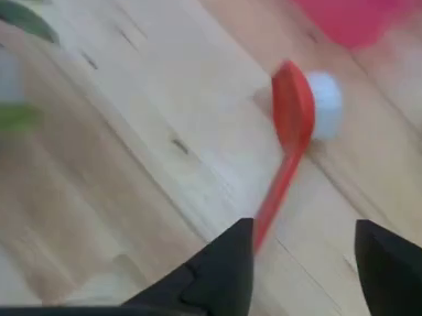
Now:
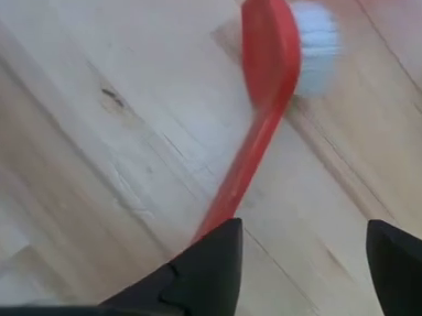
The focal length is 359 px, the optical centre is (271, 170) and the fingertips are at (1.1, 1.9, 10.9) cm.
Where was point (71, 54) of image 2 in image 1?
[151, 117]
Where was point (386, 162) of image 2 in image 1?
[390, 188]
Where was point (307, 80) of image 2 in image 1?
[322, 128]
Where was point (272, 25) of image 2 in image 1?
[293, 91]
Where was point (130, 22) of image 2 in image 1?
[191, 93]
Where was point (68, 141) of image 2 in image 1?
[150, 177]
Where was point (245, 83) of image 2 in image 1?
[275, 131]
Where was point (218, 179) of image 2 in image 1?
[257, 202]
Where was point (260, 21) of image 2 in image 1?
[285, 87]
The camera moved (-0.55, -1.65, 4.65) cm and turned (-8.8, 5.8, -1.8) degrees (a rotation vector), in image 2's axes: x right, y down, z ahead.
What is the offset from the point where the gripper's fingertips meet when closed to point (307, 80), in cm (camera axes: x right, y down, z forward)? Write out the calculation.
Match in image 1: (322, 128)
Lens distortion: small
Without the rotation = (322, 128) rotated by (8.8, -5.8, 1.8) degrees = (288, 72)
Parallax in x = 288 - 307 = -19 px
Pixels from centre = 288 - 271 = 17 px
Depth = (focal length · move right - pixels from centre · move ahead) / parallax = (359 · (-0.55) - 17 · 4.65) / (-19) = (-197.45 - 79.05) / (-19) = -276.5 / (-19) = 14.6 cm
Right of the camera = (x - centre x) · depth / focal length = (307 - 271) · 14.6 / 359 = 1.5 cm
Down from the camera = (y - centre y) · depth / focal length = (80 - 170) · 14.6 / 359 = -3.7 cm
From the fingertips = (right, down, depth) - fingertips = (1.5, -3.7, 14.6) - (1.1, 1.9, 10.9) = (0.4, -5.6, 3.7) cm
Would the fingertips close on that exact spot? no
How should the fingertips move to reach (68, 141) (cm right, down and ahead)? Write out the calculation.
Match in image 1: (150, 177)
Lens distortion: small
Without the rotation = (150, 177) rotated by (8.8, -5.8, 1.8) degrees = (107, 116)
Parallax in x = 107 - 68 = 39 px
Pixels from centre = 107 - 271 = -164 px
Depth = (focal length · move right - pixels from centre · move ahead) / parallax = (359 · (-0.55) - (-164) · 4.65) / 39 = (-197.45 - (-762.6)) / 39 = 565.15 / 39 = 14.5 cm
Right of the camera = (x - centre x) · depth / focal length = (68 - 271) · 14.5 / 359 = -8.2 cm
Down from the camera = (y - centre y) · depth / focal length = (141 - 170) · 14.5 / 359 = -1.2 cm
From the fingertips = (right, down, depth) - fingertips = (-8.2, -1.2, 14.5) - (1.1, 1.9, 10.9) = (-9.3, -3.1, 3.6) cm
Would the fingertips close on that exact spot? no
